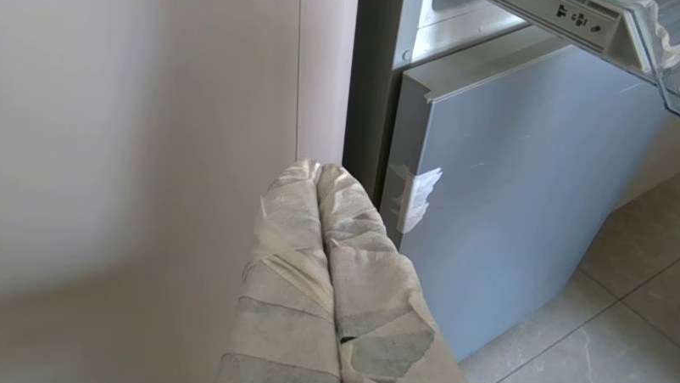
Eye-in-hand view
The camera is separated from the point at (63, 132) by 428 millimetres.
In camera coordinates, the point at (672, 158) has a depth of 1607 millimetres.
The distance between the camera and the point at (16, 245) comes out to 464 millimetres.
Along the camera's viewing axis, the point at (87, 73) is 414 millimetres out.
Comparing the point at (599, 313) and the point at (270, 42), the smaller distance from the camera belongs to the point at (270, 42).
